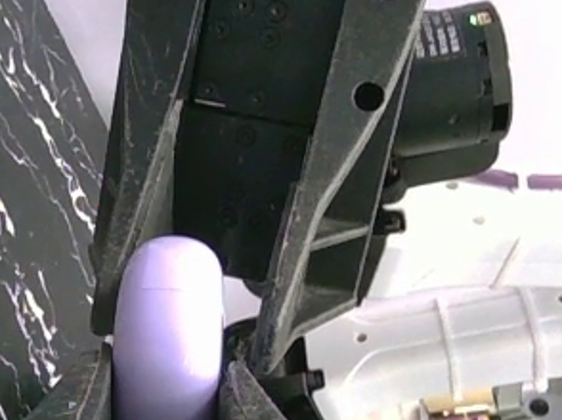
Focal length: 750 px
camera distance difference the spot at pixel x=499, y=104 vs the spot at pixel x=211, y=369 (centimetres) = 18.4
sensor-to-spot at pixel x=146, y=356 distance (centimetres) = 12.7
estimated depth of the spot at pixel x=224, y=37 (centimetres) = 22.6
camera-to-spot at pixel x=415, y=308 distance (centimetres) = 48.8
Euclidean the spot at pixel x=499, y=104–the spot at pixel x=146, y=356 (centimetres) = 22.7
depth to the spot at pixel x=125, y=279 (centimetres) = 13.9
